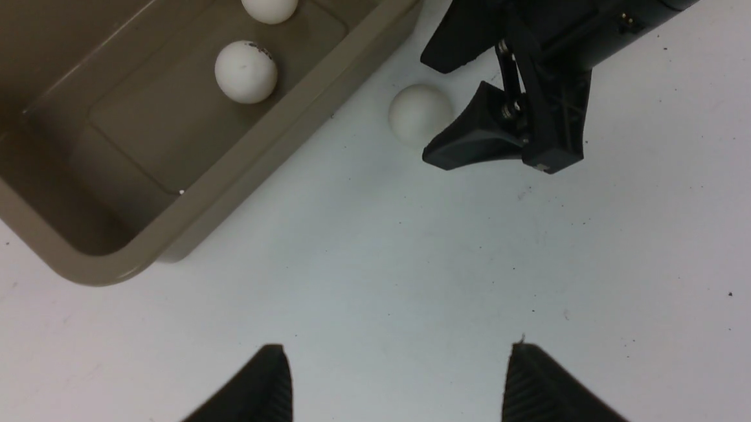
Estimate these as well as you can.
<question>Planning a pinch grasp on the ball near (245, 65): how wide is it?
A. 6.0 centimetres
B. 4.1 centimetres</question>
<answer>B</answer>
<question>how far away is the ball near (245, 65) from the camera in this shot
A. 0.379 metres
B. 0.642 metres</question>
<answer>A</answer>
